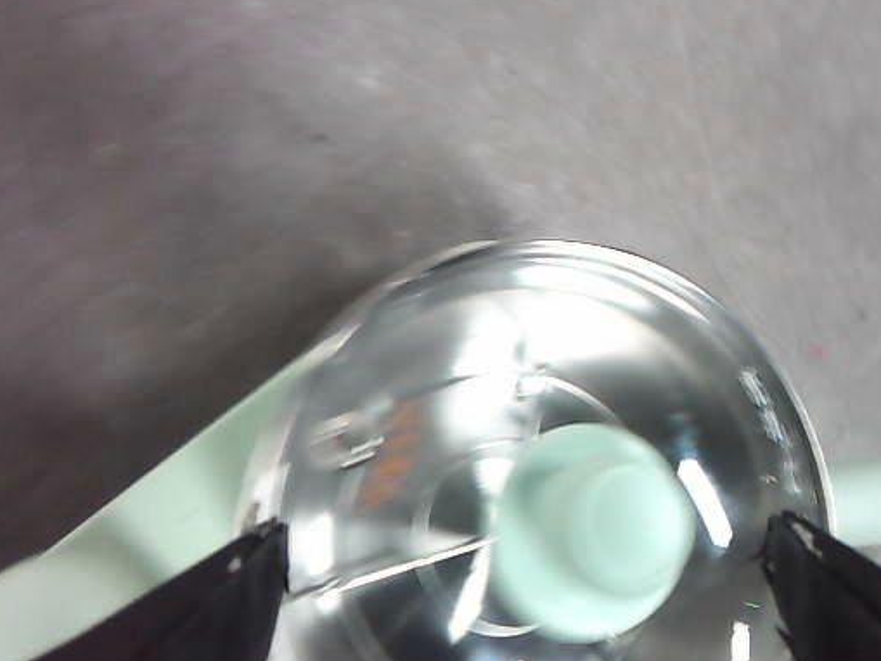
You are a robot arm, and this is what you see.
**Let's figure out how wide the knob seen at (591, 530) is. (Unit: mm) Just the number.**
44

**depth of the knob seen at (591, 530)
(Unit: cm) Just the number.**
16.5

